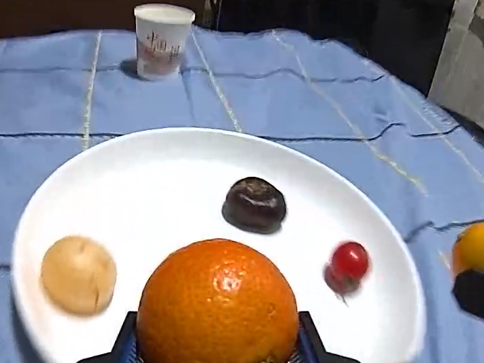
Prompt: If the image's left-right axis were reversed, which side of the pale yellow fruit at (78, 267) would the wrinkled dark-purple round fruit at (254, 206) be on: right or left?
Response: left

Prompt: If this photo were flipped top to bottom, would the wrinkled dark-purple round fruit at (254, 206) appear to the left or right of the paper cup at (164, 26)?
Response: right

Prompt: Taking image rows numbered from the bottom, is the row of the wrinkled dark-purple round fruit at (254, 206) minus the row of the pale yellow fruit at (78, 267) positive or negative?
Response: positive

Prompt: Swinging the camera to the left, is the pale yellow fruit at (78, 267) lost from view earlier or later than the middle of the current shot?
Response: later

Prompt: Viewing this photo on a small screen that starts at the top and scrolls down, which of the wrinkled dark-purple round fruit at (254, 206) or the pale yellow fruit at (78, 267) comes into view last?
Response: the pale yellow fruit

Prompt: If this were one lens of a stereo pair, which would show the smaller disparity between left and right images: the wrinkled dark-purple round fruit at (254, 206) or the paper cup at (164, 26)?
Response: the paper cup

